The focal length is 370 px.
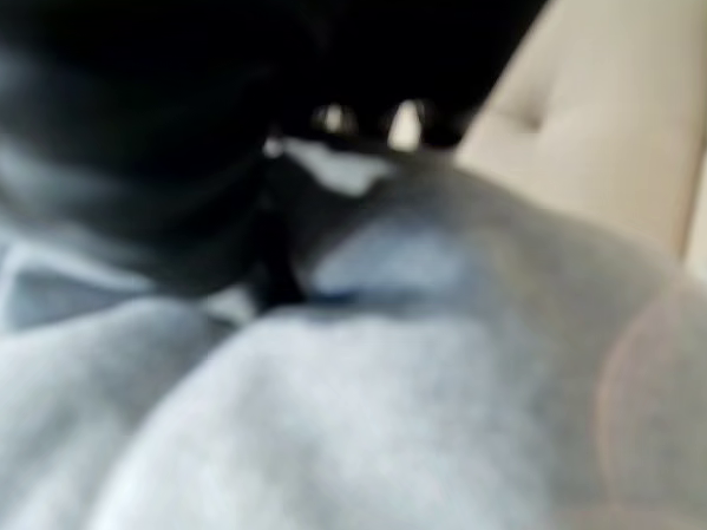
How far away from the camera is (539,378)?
0.06m

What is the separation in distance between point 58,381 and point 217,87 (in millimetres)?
60

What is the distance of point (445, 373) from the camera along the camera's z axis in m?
0.06

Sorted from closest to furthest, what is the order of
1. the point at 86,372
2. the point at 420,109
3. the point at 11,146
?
the point at 11,146 → the point at 86,372 → the point at 420,109

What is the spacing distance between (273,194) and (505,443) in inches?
2.64

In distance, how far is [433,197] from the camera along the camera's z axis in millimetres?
78

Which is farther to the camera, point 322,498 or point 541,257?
point 541,257

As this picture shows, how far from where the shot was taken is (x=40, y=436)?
0.06 metres

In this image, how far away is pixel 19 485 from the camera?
0.06 metres

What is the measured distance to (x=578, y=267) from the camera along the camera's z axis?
0.08 m

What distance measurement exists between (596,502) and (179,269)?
8.3 centimetres

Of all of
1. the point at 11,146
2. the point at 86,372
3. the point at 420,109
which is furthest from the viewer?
the point at 420,109

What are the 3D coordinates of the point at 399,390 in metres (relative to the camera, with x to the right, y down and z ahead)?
(0.007, 0.020, 0.060)

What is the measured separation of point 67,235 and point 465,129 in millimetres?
89

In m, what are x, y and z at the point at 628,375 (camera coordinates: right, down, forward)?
(0.054, 0.022, 0.074)

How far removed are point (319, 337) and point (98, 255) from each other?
0.04 m

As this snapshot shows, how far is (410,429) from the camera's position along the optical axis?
0.187 ft

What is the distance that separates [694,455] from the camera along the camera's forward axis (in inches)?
2.84

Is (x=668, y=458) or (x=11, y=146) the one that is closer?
(x=11, y=146)

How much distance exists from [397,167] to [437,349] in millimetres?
42

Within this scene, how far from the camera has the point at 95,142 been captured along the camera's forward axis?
49 millimetres

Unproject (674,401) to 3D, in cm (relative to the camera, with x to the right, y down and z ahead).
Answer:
(6.5, 2.8, 7.7)

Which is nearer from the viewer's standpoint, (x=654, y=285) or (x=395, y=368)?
(x=395, y=368)
